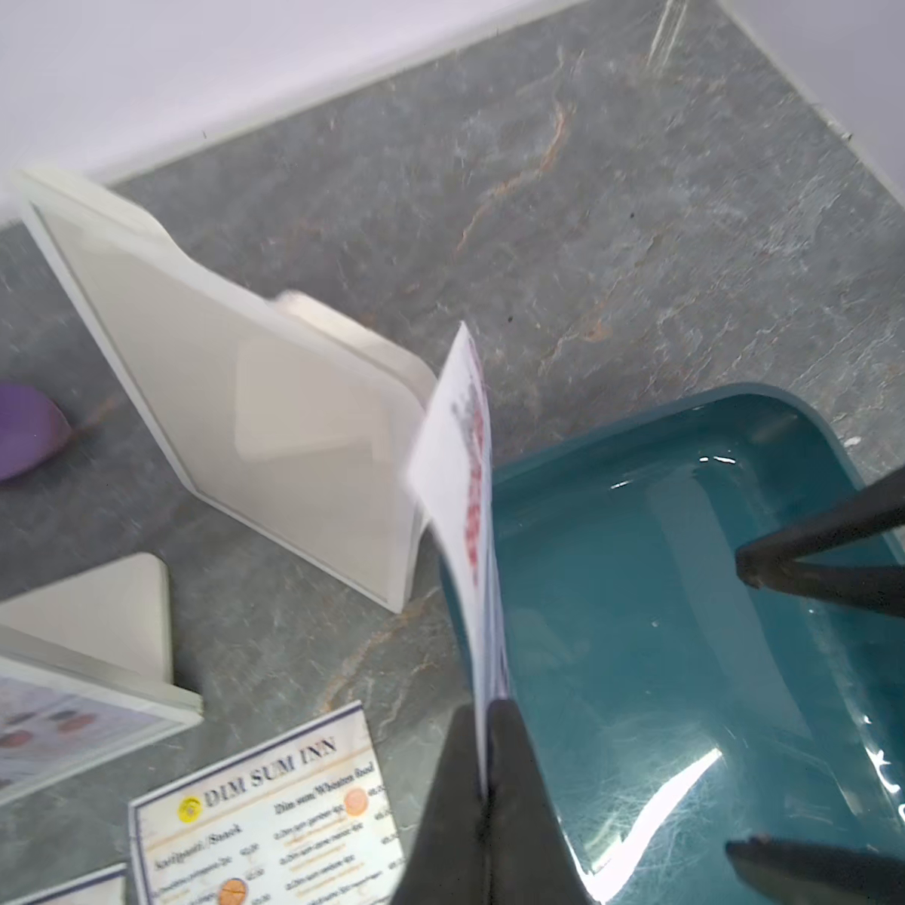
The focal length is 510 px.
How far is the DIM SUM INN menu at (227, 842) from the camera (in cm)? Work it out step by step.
True size ≈ 14.5 cm
Edge pixels: (134, 869), (386, 797)
Size in the image = sqrt((386 - 134)^2 + (869 - 797)^2) = 262 px
Distance from the camera = focal length * true size / size in the image = 510 * 14.5 / 262 = 28.2 cm
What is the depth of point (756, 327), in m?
0.412
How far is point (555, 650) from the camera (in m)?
0.327
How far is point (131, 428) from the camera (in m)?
0.366
